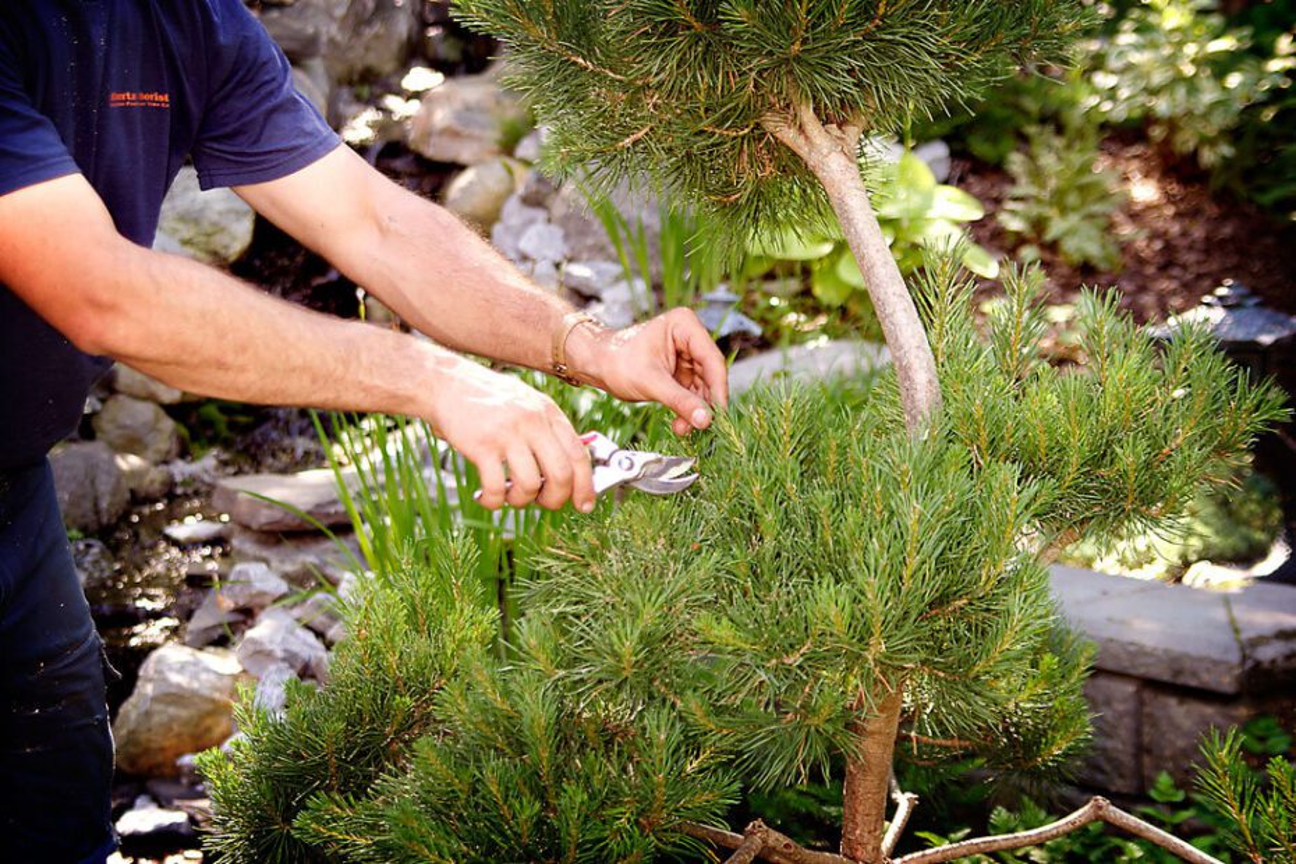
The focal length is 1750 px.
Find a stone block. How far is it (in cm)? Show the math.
Pixel: (1155, 630)
Edge pixels: (1055, 587), (1242, 665)
Apparent span = √((1242 − 1055)² + (665 − 587)²) = 203 px
Actual span ≈ 22.8 cm
Distance = focal length × actual span ÷ apparent span = 1750 × 22.8 ÷ 203 = 196.6 cm
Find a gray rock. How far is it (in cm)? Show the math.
Pixel: (807, 364)
Edge pixels: (729, 375), (886, 353)
Apparent span = √((886 − 729)² + (375 − 353)²) = 159 px
Actual span ≈ 24.7 cm
Distance = focal length × actual span ÷ apparent span = 1750 × 24.7 ÷ 159 = 271.9 cm
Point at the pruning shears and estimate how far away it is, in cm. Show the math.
Pixel: (634, 468)
Edge pixels: (478, 491), (696, 477)
Apparent span = √((696 − 478)² + (491 − 477)²) = 218 px
Actual span ≈ 17.7 cm
Distance = focal length × actual span ÷ apparent span = 1750 × 17.7 ÷ 218 = 142.1 cm
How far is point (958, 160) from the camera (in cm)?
362.3
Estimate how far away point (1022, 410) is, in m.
1.406
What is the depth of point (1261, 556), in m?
2.403
